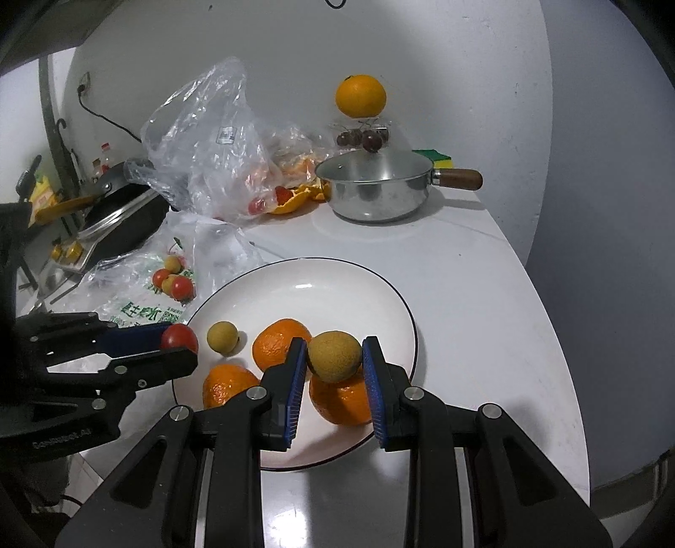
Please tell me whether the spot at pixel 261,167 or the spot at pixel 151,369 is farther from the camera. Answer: The spot at pixel 261,167.
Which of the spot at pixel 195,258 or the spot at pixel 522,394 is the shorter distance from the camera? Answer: The spot at pixel 522,394.
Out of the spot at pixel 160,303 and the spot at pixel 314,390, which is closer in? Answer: The spot at pixel 314,390.
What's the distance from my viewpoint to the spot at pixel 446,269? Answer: 24.7 centimeters.
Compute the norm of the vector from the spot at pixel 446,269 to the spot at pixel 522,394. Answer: 14.7 centimeters.
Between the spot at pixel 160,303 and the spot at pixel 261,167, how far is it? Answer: 24.3 centimeters.
